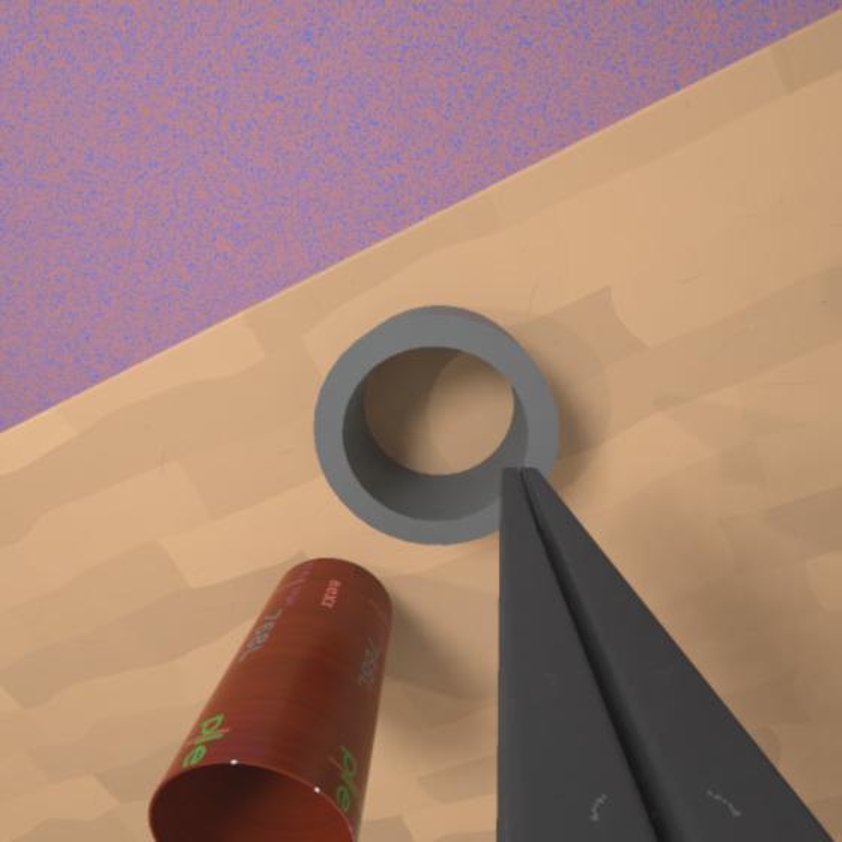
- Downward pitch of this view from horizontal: 71 degrees
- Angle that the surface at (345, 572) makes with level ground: 89 degrees
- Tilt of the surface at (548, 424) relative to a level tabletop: 0 degrees
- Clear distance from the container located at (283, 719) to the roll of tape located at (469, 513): 56mm
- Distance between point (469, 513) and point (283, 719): 104mm
